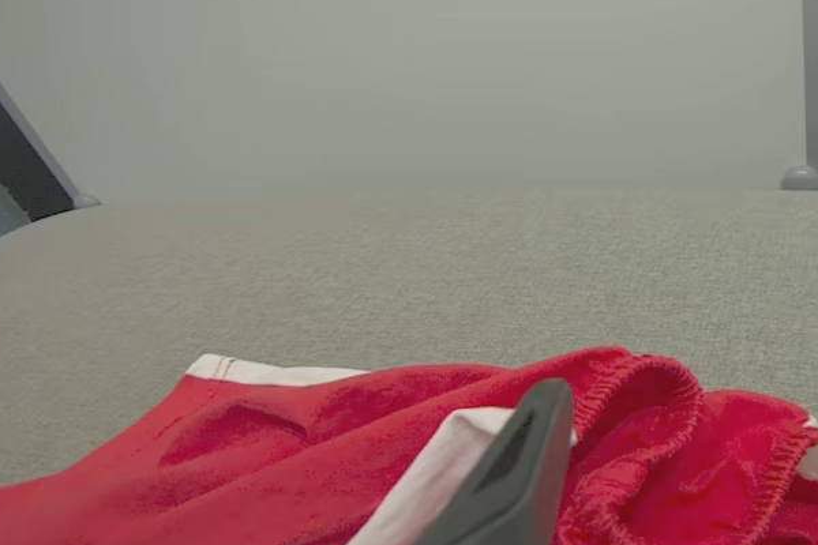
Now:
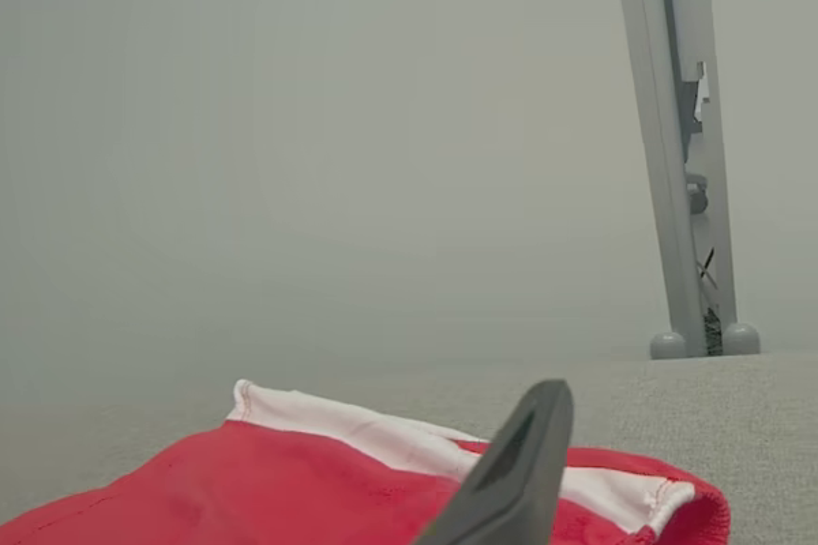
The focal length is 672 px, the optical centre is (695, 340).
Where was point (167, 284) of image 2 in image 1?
[314, 89]
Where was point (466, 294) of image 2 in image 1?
[600, 113]
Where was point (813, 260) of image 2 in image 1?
out of view
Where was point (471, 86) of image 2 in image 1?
out of view
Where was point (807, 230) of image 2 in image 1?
out of view
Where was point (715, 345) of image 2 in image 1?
out of view
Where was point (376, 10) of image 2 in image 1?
out of view
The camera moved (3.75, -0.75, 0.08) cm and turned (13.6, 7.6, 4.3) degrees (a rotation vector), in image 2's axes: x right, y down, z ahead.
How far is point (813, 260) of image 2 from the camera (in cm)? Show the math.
Match in image 1: out of view, so can't triangulate
Estimated depth ≈ 67.6 cm
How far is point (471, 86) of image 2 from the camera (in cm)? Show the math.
Match in image 1: out of view, so can't triangulate
Estimated depth ≈ 60.6 cm
